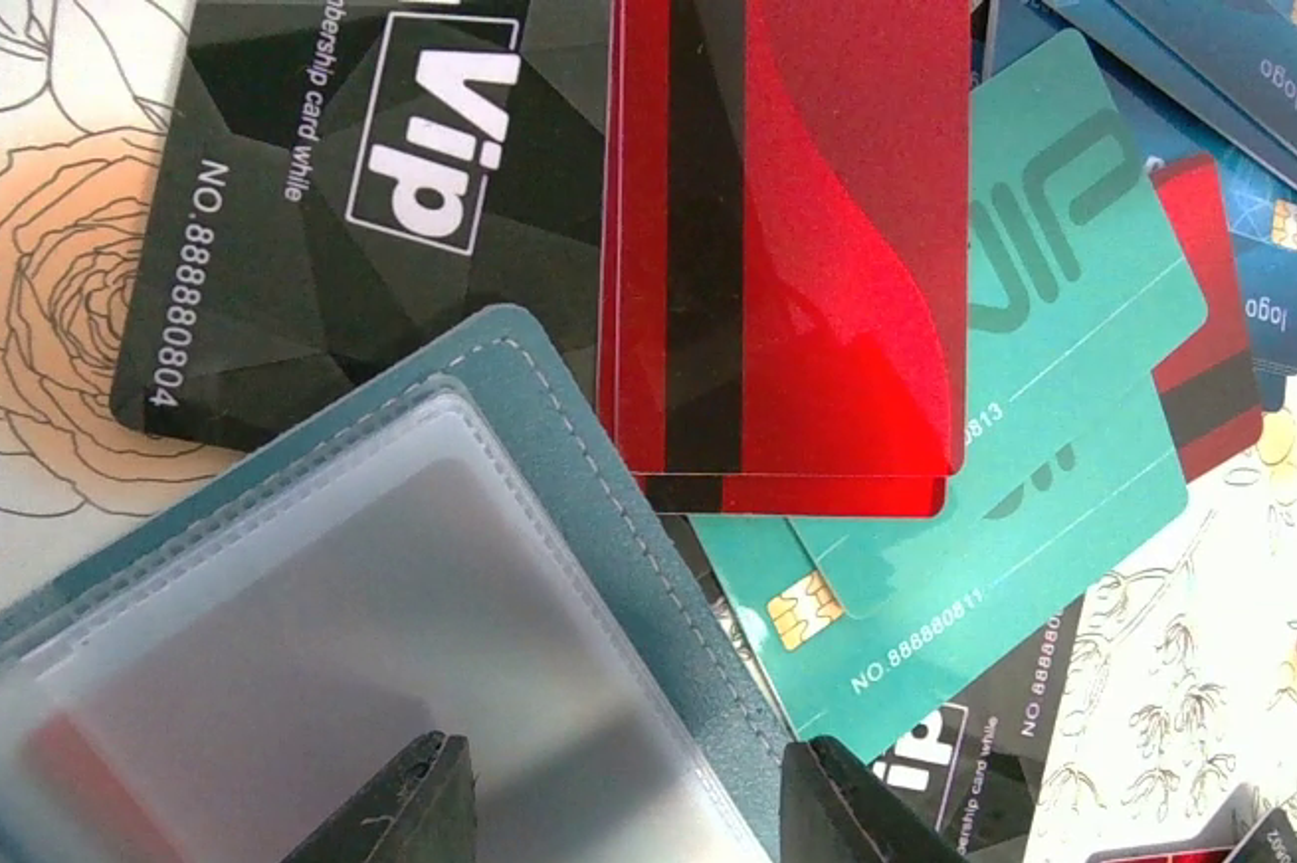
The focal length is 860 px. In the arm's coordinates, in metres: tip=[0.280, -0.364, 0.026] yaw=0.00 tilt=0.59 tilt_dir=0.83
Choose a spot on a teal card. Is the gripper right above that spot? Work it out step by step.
Teal card: pixel (866, 671)
Going straight down, the gripper lands at: (591, 748)
Error right in the image ≈ 0.044 m
Error up in the image ≈ 0.004 m
Image right, in the arm's axes = (cos(yaw), sin(yaw)) = (cos(0.00), sin(0.00)) = (1.000, 0.000)
Image up, in the arm's axes = (-sin(yaw), cos(yaw)) = (0.000, 1.000)
Move = error right × image right + error up × image up = 0.044 × (1.000, 0.000) + 0.004 × (0.000, 1.000) = (0.044, 0.004) m
Goal = tip + move = (0.280, -0.364) + (0.044, 0.004) = (0.324, -0.360) m
Distance to move = √(0.044² + 0.004²) = 0.044 m
Lined up (within 0.02 m)? 0.044 ≥ 0.02, so no
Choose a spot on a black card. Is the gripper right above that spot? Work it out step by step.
Black card: pixel (375, 202)
Going straight down, the gripper lands at: (591, 748)
Error right in the image ≈ -0.025 m
Error up in the image ≈ 0.065 m
Image right, in the arm's axes = (cos(yaw), sin(yaw)) = (cos(0.00), sin(0.00)) = (1.000, 0.000)
Image up, in the arm's axes = (-sin(yaw), cos(yaw)) = (0.000, 1.000)
Move = error right × image right + error up × image up = -0.025 × (1.000, 0.000) + 0.065 × (0.000, 1.000) = (-0.025, 0.065) m
Goal = tip + move = (0.280, -0.364) + (-0.025, 0.065) = (0.255, -0.299) m
Distance to move = √((-0.025)² + 0.065²) = 0.070 m
Lined up (within 0.02 m)? 0.070 ≥ 0.02, so no
